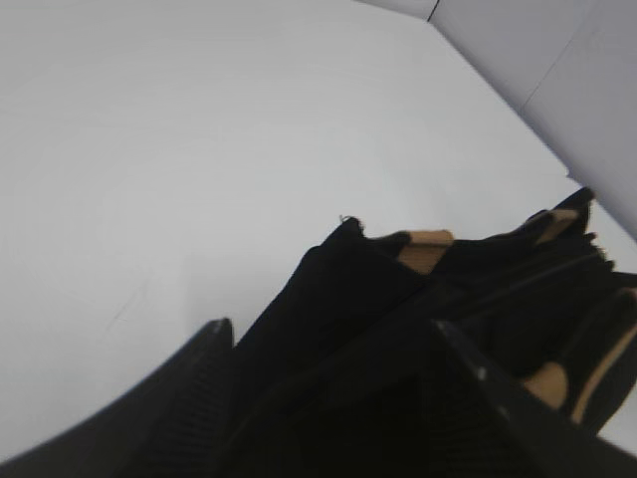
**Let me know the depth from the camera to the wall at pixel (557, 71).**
The camera is 73.6 centimetres from the wall at pixel (557, 71).

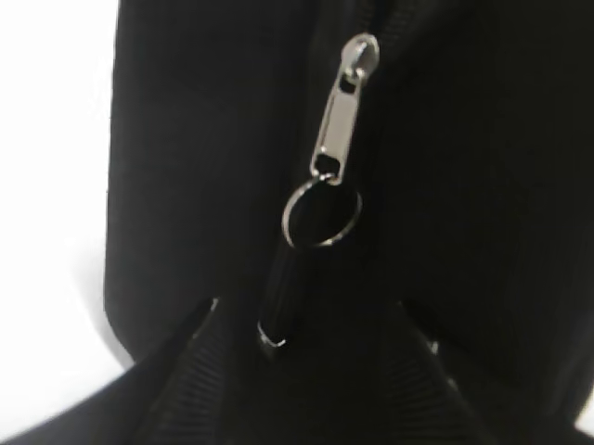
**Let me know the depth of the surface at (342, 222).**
The camera is 11.0 centimetres from the surface at (342, 222).

